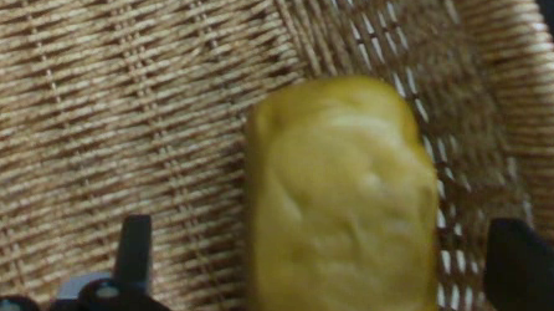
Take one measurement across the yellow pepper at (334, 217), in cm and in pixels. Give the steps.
Physical size ≈ 5.1 cm
Edges: (246, 220), (436, 215)
Size in pixels = √((436 − 246)² + (220 − 215)²) = 190 px
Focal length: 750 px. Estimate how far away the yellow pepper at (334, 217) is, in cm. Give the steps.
Distance = focal length × physical size / size in pixels = 750 × 5.1 / 190 = 20.1 cm
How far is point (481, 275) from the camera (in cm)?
21.8
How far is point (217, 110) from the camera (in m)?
0.258
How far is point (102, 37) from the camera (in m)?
0.261
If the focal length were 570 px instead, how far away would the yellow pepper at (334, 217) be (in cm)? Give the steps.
Distance = focal length × physical size / size in pixels = 570 × 5.1 / 190 = 15.3 cm
